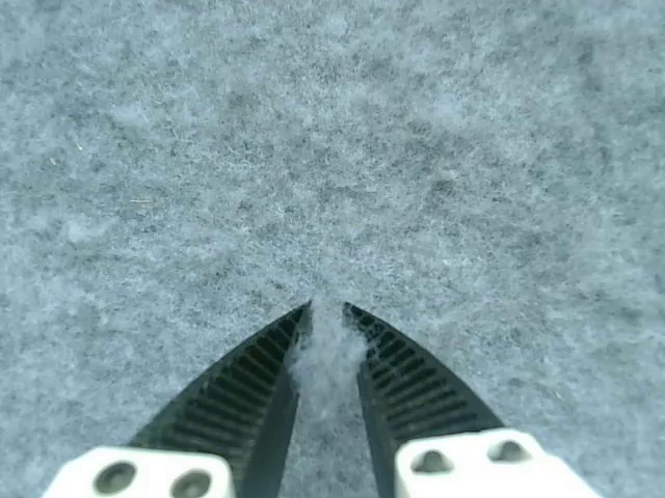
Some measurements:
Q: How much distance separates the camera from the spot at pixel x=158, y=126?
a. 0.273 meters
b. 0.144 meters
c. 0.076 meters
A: b
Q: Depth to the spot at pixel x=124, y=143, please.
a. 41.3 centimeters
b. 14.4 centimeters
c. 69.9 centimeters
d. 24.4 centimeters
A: b
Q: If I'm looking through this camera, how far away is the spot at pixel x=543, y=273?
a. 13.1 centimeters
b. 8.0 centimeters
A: a
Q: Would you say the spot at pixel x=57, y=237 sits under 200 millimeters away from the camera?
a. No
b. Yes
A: b
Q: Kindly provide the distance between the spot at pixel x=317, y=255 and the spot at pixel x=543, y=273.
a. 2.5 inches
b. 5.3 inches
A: a
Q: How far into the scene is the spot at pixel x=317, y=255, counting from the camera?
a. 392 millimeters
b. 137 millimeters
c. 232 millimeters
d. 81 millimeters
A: b
